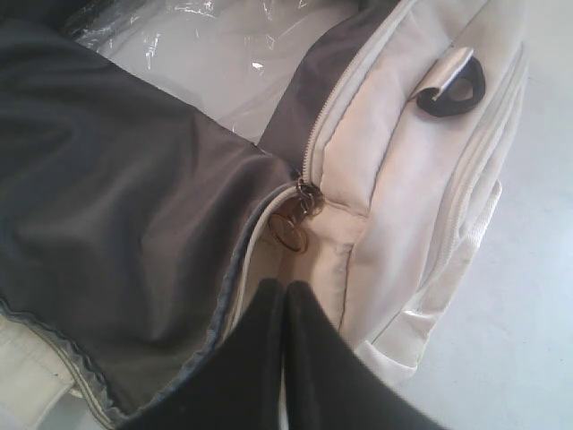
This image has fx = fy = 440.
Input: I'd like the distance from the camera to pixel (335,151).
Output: Roughly 22.0 centimeters
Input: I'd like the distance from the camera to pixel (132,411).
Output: Roughly 31.5 centimeters
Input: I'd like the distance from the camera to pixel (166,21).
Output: Roughly 40.8 centimeters
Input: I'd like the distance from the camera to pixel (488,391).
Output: Roughly 34.6 centimeters
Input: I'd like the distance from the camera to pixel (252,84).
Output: Roughly 39.5 centimeters
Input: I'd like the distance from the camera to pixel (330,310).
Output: Roughly 23.5 centimeters
